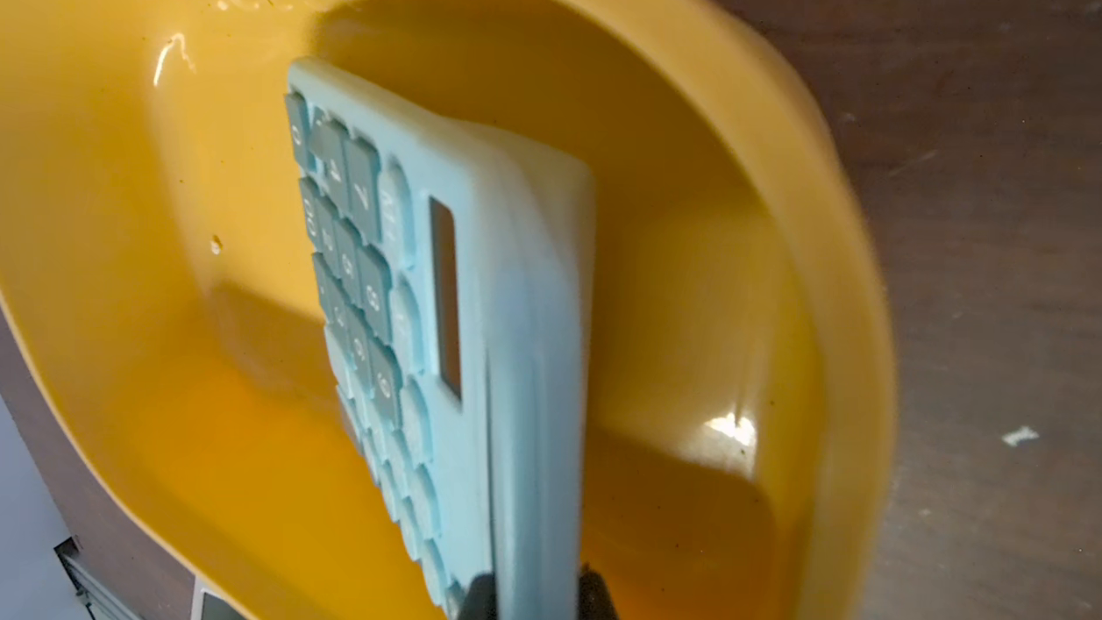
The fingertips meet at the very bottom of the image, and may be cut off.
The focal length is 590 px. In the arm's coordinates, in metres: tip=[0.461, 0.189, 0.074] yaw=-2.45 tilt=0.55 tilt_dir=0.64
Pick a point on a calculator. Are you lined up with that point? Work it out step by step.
Calculator: pixel (433, 195)
Going straight down, the gripper lands at: (661, 410)
Error right in the picture ≈ -0.019 m
Error up in the picture ≈ 0.061 m
Picture right, in the arm's axes = (cos(yaw), sin(yaw)) = (cos(-2.45), sin(-2.45)) = (-0.770, -0.638)
Picture up, in the arm's axes = (-sin(yaw), cos(yaw)) = (0.638, -0.770)
Move = error right * picture right + error up * picture up = -0.019 * (-0.770, -0.638) + 0.061 * (0.638, -0.770) = (0.054, -0.035) m
New position = tip + move = (0.461, 0.189) + (0.054, -0.035) = (0.515, 0.154) m
Length of the move = sqrt(0.054^2 + (-0.035)^2) = 0.064 m
Lined up (within 0.02 m)? 0.064 >= 0.02, so no
